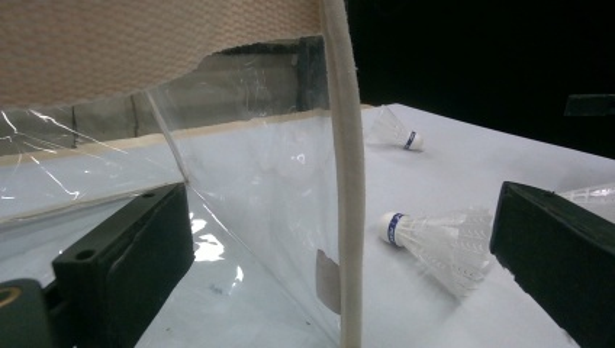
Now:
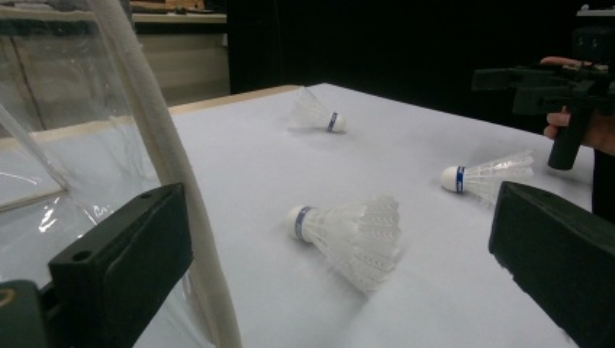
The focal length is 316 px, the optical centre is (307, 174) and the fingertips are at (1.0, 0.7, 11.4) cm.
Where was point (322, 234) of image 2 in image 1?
[418, 238]
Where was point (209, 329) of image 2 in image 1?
[339, 300]
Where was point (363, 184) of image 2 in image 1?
[445, 200]
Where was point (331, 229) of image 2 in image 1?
[428, 234]
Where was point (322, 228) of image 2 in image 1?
[418, 232]
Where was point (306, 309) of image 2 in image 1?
[402, 303]
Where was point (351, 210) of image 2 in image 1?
[449, 217]
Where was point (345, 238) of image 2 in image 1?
[445, 242]
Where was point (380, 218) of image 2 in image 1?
[471, 230]
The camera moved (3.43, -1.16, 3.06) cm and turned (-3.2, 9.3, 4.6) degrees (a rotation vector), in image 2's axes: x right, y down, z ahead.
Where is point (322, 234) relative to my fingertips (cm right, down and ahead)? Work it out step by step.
Same point in image 1: (418, 238)
Lens distortion: small
With the camera's turn undone = (418, 238) rotated by (3.2, -9.3, -4.6) degrees = (366, 211)
Shift in x = 366 - 322 = 44 px
Pixels from centre = 366 - 307 = 59 px
Depth = (focal length * move right - pixels from centre * move ahead) / shift = (316 * 3.43 - 59 * 3.06) / 44 = (1083.88 - 180.54) / 44 = 903.34 / 44 = 20.5 cm
Right of the camera = (x - centre x) * depth / focal length = (322 - 307) * 20.5 / 316 = 1.0 cm
Down from the camera = (y - centre y) * depth / focal length = (234 - 174) * 20.5 / 316 = 3.9 cm
From the fingertips = (right, down, depth) - fingertips = (1.0, 3.9, 20.5) - (1.0, 0.7, 11.4) = (0.0, 3.2, 9.1) cm
Is that point where the fingertips would close? no
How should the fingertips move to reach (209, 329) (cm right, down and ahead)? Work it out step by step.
Same point in image 1: (339, 300)
Lens distortion: small
With the camera's turn undone = (339, 300) rotated by (3.2, -9.3, -4.6) degrees = (297, 278)
Shift in x = 297 - 209 = 88 px
Pixels from centre = 297 - 307 = -10 px
Depth = (focal length * move right - pixels from centre * move ahead) / shift = (316 * 3.43 - (-10) * 3.06) / 88 = (1083.88 - (-30.6)) / 88 = 1114.48 / 88 = 12.7 cm
Right of the camera: about -4.0 cm
Down from the camera: about 6.3 cm
From the fingertips = (right, down, depth) - fingertips = (-4.0, 6.3, 12.7) - (1.0, 0.7, 11.4) = (-5.0, 5.6, 1.3) cm
Is that point where the fingertips would close? no
